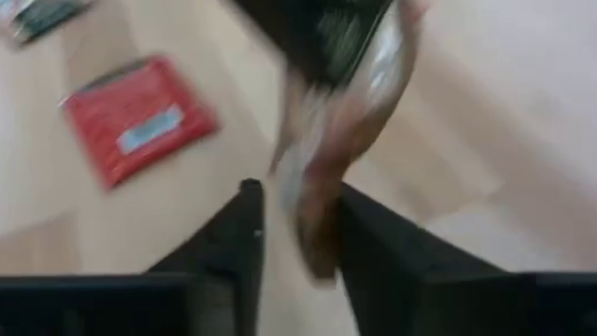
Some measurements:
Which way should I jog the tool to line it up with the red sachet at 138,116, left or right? Left
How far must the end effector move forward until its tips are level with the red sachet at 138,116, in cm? Around 9.2 centimetres
